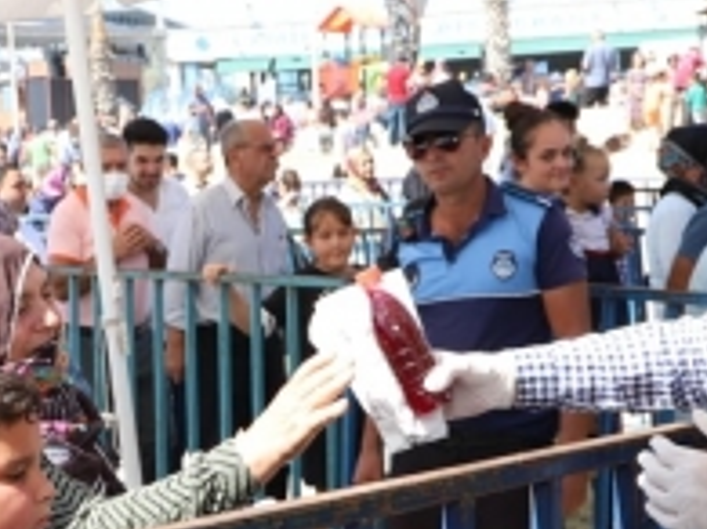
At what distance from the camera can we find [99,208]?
551cm

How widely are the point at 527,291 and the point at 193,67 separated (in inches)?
1900

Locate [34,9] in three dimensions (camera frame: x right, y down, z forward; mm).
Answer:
(-1347, -1092, 6584)

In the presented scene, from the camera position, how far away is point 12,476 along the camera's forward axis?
87.4 inches

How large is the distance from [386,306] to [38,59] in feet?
171

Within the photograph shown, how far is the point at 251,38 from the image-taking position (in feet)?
163

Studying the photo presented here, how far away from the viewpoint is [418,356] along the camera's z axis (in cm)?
284

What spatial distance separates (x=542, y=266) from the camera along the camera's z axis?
4.80m

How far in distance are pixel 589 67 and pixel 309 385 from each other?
33.9 meters

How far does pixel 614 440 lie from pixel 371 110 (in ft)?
96.2

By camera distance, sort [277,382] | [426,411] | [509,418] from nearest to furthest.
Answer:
[426,411] < [509,418] < [277,382]

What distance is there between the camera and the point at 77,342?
6.69 m

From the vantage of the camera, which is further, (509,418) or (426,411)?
(509,418)

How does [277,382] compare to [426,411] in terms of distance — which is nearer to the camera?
[426,411]

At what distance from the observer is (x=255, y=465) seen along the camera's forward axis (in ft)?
8.10

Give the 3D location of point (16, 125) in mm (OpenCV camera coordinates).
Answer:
(-7695, -3240, 35479)

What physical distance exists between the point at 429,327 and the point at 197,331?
1.49 metres

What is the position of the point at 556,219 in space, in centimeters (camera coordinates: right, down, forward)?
(58, -13, 484)

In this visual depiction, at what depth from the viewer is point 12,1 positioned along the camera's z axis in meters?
6.50

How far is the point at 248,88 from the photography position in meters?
49.5

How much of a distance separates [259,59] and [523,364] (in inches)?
1840

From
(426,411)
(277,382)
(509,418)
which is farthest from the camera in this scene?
(277,382)
